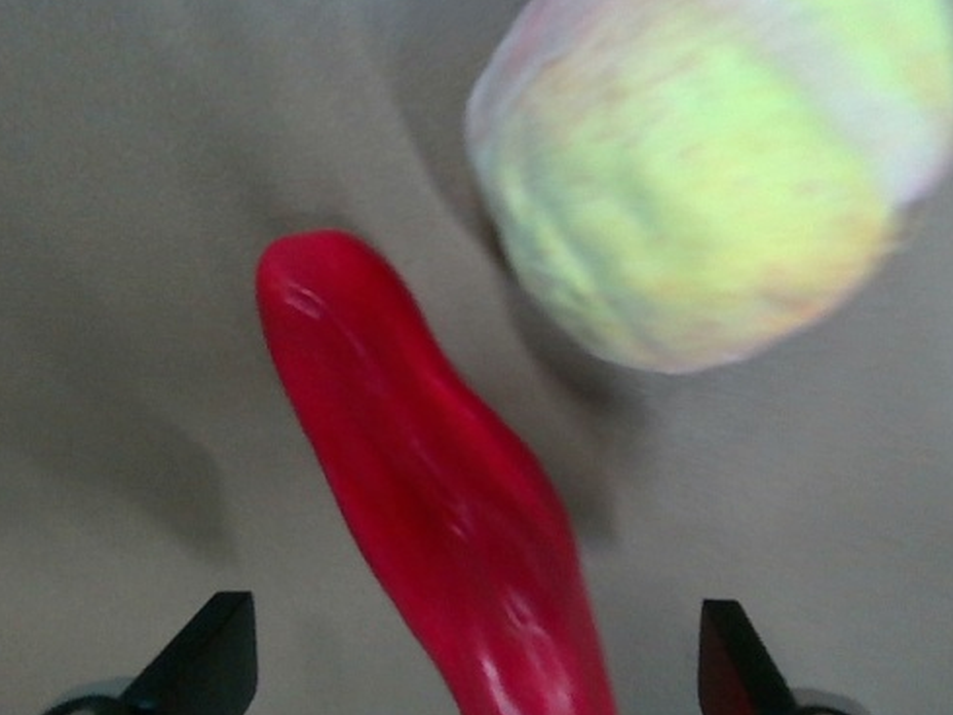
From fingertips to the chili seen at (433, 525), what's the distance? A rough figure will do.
It measures 4 centimetres.
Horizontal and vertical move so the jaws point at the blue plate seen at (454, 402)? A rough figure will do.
I don't see any blue plate in this image.
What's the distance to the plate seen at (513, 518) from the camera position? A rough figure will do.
I can't tell, because I don't see any plate.
